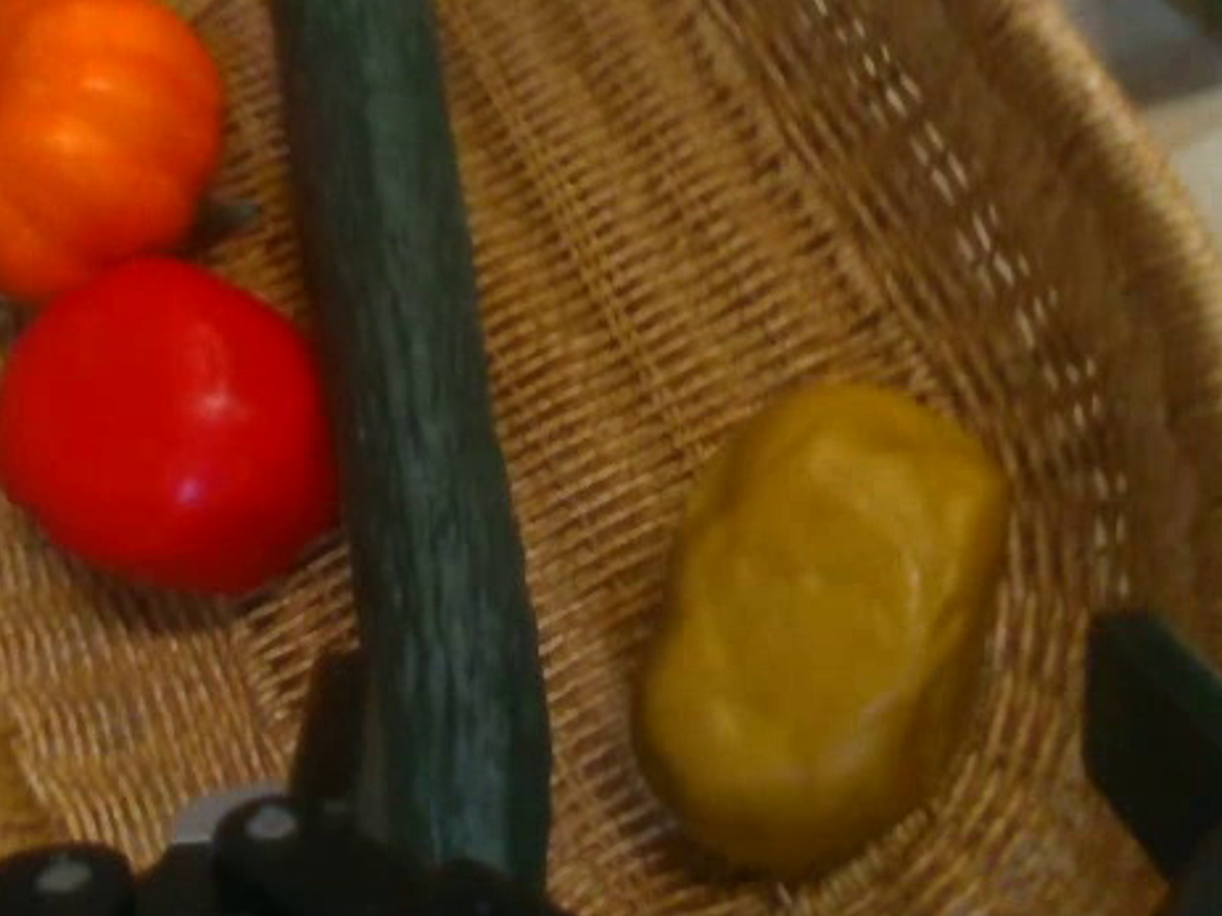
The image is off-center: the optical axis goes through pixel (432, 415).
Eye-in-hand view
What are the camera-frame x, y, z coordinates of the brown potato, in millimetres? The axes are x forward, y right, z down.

(284, 70, 36)

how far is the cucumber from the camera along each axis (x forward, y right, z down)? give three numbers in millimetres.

(326, -5, -5)

